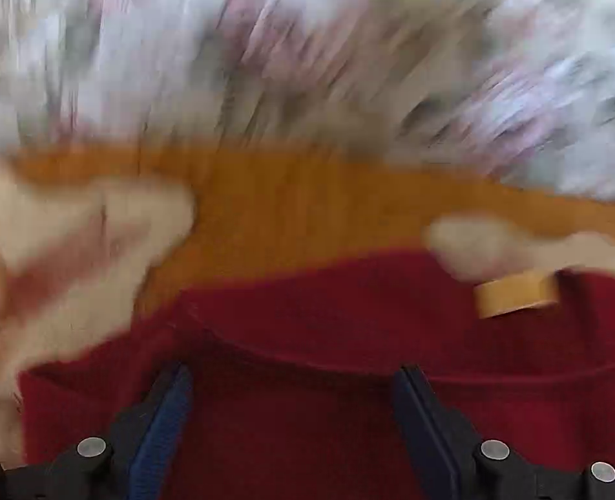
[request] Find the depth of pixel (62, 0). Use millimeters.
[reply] Roughly 176 millimetres from the viewpoint.
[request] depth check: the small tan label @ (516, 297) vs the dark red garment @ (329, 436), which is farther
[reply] The small tan label is the farther one.
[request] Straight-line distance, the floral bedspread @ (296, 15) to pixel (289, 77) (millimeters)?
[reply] It comes to 39 millimetres.
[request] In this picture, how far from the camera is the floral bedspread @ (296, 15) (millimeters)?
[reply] Maybe 201 millimetres.
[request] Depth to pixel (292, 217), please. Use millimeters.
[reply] 216 millimetres, roughly.
